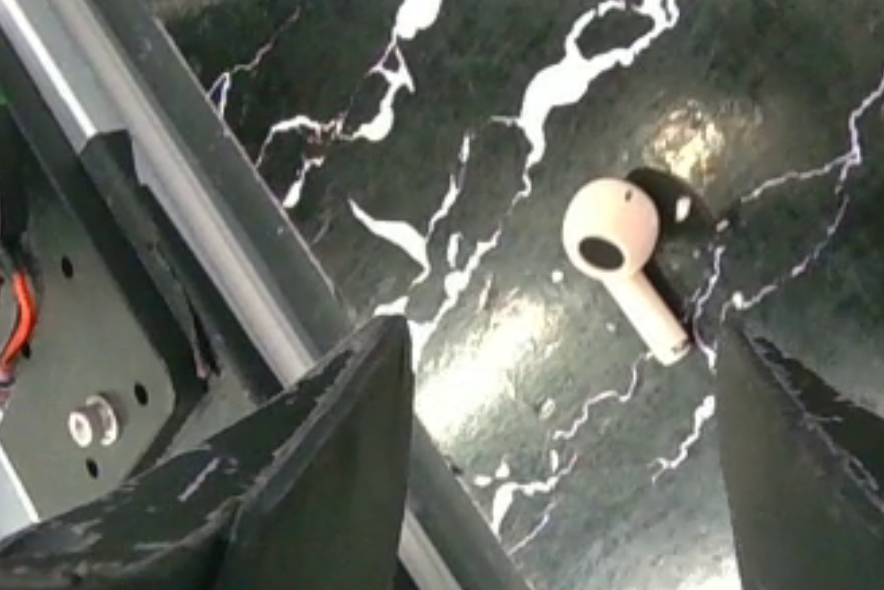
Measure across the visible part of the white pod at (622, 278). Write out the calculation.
True size ≈ 2.7 cm
Edges: (599, 180), (636, 332)
Size in pixels = √((636 - 599)² + (332 - 180)²) = 156 px
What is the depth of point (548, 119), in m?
0.186
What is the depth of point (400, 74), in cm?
20.5
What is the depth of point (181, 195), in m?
0.263
